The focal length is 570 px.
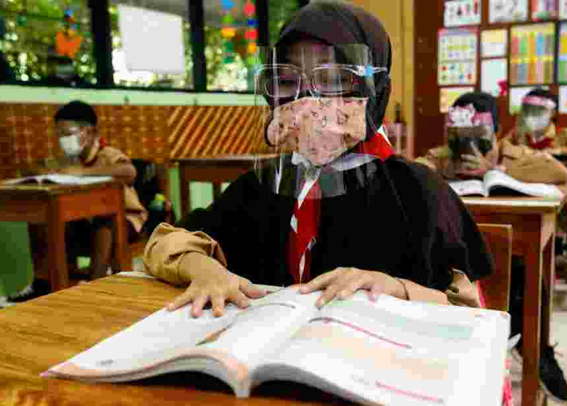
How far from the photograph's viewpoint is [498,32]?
5493 mm

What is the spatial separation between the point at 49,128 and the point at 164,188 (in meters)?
0.70

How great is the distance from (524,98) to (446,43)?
2471 mm

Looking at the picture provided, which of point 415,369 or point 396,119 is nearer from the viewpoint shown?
point 415,369

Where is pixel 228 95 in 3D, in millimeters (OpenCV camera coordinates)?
(-466, -904, 4821)

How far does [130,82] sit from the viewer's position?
3844 mm

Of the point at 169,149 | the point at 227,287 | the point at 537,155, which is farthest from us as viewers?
the point at 169,149

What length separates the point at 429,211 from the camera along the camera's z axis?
94cm

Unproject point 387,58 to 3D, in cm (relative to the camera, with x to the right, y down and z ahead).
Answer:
(19, -26, 101)

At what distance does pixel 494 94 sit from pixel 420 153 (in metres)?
0.92

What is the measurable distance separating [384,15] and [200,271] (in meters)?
5.67

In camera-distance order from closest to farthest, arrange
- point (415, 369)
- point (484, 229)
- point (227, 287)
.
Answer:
1. point (415, 369)
2. point (227, 287)
3. point (484, 229)

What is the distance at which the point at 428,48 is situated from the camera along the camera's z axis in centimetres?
585

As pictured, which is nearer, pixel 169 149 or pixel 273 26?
pixel 169 149

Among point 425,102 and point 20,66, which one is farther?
point 425,102

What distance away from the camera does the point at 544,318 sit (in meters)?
1.74

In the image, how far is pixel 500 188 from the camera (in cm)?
179

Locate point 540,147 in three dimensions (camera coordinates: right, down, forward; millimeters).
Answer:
(1563, -338, 3401)

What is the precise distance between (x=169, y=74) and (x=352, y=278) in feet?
12.2

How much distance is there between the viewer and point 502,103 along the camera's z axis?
18.1ft

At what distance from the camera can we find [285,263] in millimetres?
1039

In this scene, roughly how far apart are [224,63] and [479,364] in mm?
4553

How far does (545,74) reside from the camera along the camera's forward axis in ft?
17.3
